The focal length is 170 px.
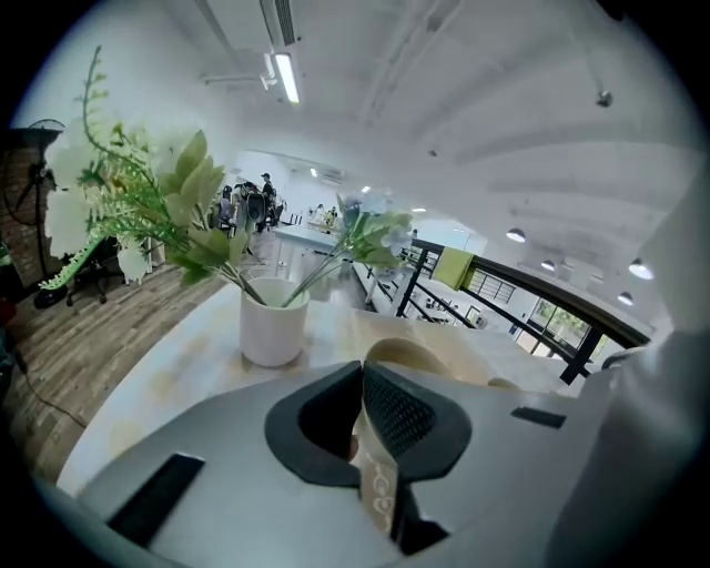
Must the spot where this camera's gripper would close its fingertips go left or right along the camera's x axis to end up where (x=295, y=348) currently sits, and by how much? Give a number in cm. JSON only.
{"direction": "left", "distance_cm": 9.4}

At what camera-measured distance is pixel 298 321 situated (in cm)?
20.7

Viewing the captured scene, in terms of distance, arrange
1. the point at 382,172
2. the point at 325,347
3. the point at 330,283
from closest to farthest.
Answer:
1. the point at 325,347
2. the point at 330,283
3. the point at 382,172

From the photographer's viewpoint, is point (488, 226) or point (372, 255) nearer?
point (372, 255)

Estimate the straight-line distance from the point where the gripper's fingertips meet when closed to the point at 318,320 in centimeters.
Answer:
27.0

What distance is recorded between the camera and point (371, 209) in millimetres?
222

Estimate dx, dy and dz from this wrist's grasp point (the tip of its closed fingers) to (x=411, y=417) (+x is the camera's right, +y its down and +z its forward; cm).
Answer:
(1.8, 1.0, -4.7)

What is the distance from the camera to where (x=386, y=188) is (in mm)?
3279

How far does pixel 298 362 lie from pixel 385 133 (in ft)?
13.188

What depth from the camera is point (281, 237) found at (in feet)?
3.902

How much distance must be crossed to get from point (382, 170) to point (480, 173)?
227.9 cm

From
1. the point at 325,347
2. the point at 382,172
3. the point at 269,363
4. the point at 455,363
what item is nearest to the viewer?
the point at 269,363

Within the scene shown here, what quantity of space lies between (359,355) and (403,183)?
3.804m

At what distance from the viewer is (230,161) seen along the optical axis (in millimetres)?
2539

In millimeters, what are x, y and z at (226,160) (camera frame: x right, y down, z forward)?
(-2600, -2471, 2447)

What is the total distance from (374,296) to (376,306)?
0.250 metres

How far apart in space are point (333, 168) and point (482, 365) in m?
3.803

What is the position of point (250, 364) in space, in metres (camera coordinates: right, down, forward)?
(-0.150, 0.118, 0.202)

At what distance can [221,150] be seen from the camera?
2.208 metres

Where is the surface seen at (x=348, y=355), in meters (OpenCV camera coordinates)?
(-0.011, 0.134, 0.289)

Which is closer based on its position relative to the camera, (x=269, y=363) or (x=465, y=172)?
(x=269, y=363)

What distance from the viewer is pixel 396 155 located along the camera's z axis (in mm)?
2917

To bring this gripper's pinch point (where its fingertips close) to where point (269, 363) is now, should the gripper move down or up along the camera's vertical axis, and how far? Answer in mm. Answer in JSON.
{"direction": "down", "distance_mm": 63}

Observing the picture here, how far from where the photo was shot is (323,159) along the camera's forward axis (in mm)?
2931

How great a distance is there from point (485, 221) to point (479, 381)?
464.6 centimetres

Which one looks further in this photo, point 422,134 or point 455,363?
point 422,134

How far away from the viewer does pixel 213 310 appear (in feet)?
0.867
